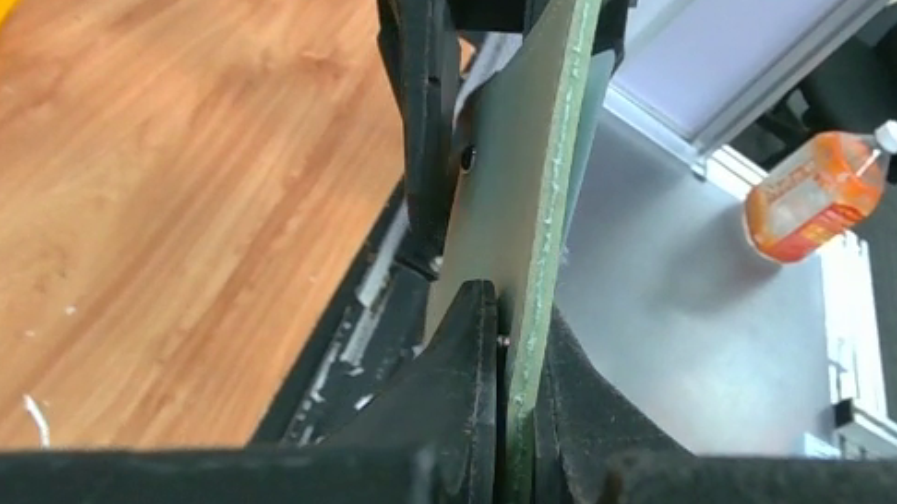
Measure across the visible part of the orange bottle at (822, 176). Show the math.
Physical size ≈ 9.9 cm
Edges: (802, 146), (853, 223)
Size in the image = √((853 − 802)² + (223 − 146)²) = 92 px
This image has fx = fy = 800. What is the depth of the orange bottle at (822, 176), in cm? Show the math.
Distance = focal length × physical size ÷ size in the image = 800 × 9.9 ÷ 92 = 86.1 cm
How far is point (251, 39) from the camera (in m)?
0.70
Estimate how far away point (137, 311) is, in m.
0.52
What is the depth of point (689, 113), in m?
0.96
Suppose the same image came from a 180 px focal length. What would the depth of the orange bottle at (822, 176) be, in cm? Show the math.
Distance = focal length × physical size ÷ size in the image = 180 × 9.9 ÷ 92 = 19.4 cm
